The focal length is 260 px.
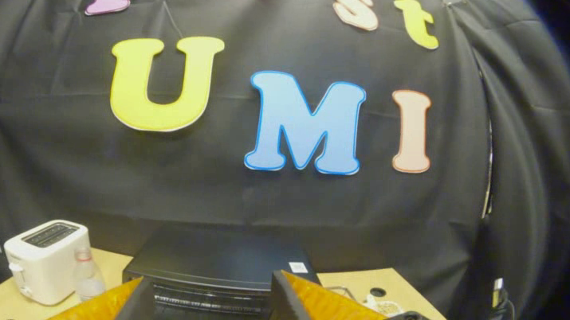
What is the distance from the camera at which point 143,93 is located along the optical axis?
2.009ft

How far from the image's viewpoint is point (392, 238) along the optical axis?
843 millimetres

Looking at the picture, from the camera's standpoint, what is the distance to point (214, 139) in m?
0.678

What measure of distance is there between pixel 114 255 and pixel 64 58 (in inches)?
30.75

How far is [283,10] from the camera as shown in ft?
2.262

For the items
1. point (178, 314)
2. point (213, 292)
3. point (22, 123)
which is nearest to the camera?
point (213, 292)

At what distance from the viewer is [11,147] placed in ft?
1.598

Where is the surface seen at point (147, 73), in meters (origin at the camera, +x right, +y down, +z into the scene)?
(-0.376, -0.291, 0.613)

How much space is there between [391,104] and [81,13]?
1.134m

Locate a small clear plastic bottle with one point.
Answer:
[87,275]

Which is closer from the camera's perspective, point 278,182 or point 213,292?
point 213,292

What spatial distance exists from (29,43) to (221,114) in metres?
0.803

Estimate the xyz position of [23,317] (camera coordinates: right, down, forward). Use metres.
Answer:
(-0.508, 0.401, 0.211)

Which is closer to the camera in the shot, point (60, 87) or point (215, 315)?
point (215, 315)

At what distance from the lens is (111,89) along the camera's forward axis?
58.7 centimetres

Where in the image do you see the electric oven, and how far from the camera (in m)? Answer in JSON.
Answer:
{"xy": [217, 269], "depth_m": 0.405}

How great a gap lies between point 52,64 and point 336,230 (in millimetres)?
1127

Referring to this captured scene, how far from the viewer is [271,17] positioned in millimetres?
685

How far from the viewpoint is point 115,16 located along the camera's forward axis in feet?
1.898

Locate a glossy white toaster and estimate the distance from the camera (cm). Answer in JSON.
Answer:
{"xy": [45, 261], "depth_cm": 30.3}
